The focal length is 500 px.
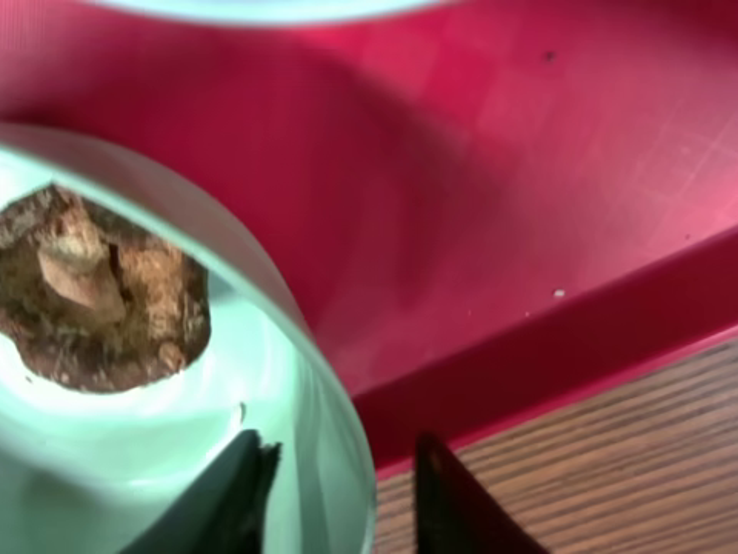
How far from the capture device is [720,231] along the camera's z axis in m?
0.113

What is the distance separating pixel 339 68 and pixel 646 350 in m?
0.084

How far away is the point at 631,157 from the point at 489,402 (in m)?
0.059

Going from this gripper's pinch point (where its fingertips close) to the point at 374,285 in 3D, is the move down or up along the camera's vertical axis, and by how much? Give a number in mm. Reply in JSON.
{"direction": "up", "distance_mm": 32}

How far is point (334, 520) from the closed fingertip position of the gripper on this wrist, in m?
0.013

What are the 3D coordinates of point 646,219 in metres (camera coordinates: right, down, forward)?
(0.059, -0.012, 0.109)

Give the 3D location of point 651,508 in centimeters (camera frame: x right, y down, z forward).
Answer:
(9.0, 7.4, 16.4)

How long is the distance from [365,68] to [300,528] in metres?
0.084

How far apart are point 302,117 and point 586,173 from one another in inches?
2.28

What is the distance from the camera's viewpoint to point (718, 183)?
107mm

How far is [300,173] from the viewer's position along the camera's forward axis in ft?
0.316

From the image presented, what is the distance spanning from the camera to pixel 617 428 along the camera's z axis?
14.4 centimetres

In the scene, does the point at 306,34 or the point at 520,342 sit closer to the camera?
the point at 306,34

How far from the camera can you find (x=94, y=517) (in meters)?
0.116

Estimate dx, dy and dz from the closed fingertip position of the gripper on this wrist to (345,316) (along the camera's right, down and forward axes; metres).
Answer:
(0.001, -0.025, 0.018)

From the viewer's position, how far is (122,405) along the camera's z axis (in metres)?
0.112

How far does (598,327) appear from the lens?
113 mm

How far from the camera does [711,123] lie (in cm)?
10.1

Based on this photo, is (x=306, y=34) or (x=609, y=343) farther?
(x=609, y=343)

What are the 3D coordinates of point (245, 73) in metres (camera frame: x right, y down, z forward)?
(-0.022, -0.036, 0.087)

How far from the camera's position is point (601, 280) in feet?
0.378

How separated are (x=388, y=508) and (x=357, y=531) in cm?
7.7

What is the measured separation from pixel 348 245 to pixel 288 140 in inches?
0.97

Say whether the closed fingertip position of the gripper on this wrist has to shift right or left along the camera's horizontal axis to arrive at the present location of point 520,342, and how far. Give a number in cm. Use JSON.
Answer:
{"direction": "right", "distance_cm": 4.1}

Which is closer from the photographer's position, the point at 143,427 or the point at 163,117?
the point at 163,117
